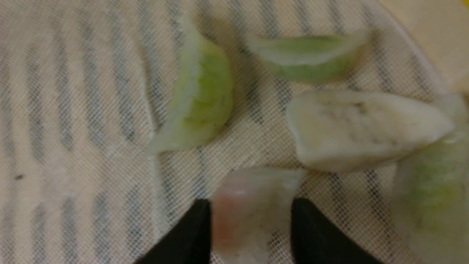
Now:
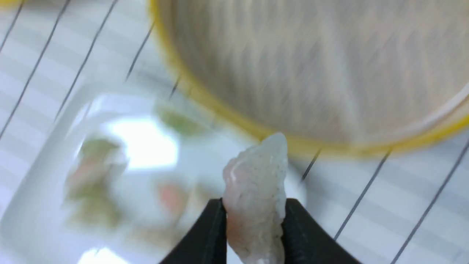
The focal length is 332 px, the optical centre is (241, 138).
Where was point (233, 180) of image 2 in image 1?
moved
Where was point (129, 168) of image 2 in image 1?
out of view
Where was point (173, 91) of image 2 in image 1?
out of view
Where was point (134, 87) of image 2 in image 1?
out of view
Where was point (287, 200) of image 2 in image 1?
on the gripper
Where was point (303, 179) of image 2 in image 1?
out of view
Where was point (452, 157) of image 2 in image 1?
out of view
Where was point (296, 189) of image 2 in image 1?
out of view
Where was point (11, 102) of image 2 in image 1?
out of view
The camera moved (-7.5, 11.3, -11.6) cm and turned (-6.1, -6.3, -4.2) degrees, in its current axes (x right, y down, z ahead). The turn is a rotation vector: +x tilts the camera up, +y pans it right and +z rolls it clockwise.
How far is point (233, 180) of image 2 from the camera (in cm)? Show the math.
Match in image 1: it moved, so can't triangulate
Depth ≈ 12.0 cm
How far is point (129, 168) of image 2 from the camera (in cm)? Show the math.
Match in image 1: out of view, so can't triangulate
Depth ≈ 31.6 cm
